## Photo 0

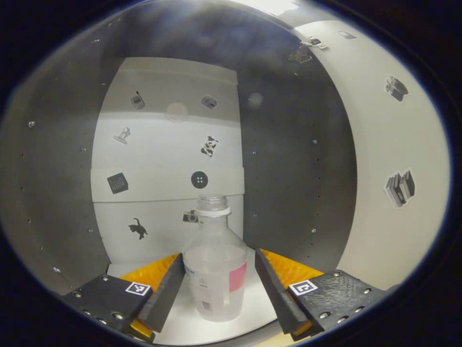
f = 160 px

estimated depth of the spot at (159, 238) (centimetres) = 28.8
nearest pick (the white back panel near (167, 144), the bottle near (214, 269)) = bottle
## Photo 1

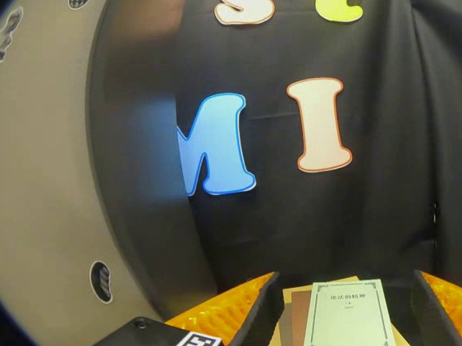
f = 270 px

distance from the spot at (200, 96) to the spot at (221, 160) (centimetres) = 15.1
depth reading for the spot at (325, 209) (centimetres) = 50.9
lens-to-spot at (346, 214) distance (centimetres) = 50.6
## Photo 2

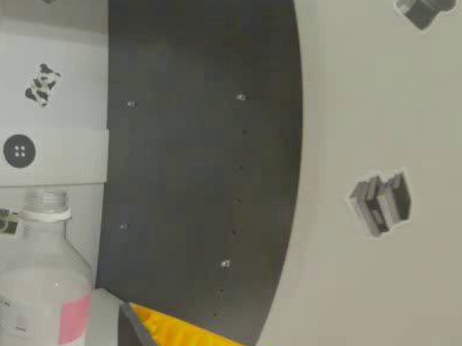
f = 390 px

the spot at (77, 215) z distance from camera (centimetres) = 45.1
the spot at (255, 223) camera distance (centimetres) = 33.6
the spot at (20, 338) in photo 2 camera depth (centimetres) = 18.6
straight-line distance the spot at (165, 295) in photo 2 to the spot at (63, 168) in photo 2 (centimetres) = 21.4
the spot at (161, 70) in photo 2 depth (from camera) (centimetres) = 40.3
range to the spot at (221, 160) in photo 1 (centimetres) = 51.9
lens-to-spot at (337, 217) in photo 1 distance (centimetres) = 50.9
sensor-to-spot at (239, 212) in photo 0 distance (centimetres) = 39.9
